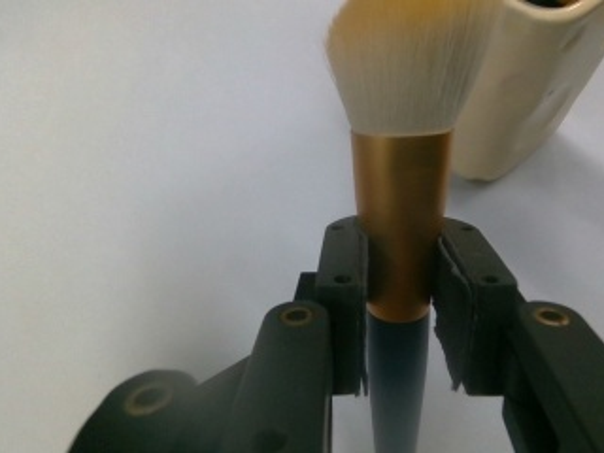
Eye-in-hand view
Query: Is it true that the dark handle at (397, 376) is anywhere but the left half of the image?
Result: yes
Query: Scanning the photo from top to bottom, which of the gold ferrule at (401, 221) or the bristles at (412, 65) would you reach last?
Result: the gold ferrule
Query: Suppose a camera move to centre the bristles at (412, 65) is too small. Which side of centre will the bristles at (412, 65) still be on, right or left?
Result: right
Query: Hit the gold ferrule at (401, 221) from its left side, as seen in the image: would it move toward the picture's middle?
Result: no
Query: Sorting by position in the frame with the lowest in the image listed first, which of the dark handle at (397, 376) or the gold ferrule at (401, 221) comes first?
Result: the dark handle
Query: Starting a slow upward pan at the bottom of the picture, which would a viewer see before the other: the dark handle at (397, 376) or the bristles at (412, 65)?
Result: the dark handle
